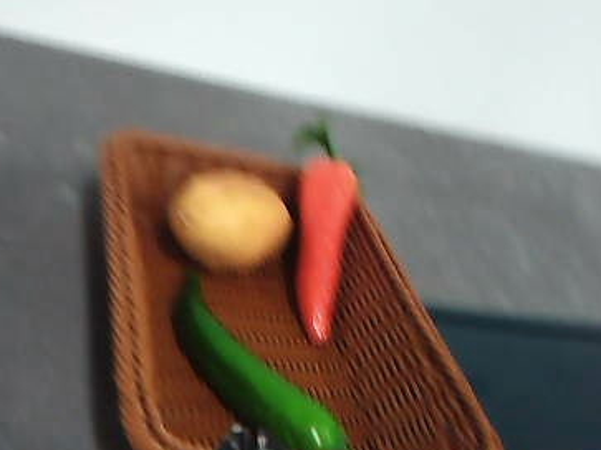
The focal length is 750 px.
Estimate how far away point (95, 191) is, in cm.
55.0
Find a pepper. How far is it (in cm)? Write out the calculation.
Location: (252, 378)
Endpoints: (227, 406), (269, 366)
Size in pixels = sqrt((269 - 227)^2 + (406 - 366)^2) = 58 px
Physical size: about 3.2 cm
Depth = focal length * physical size / size in pixels = 750 * 3.2 / 58 = 41.4 cm
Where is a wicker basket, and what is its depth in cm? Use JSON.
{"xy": [143, 401], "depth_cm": 32.4}
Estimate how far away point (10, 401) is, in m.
0.378
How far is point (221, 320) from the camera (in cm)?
46.8
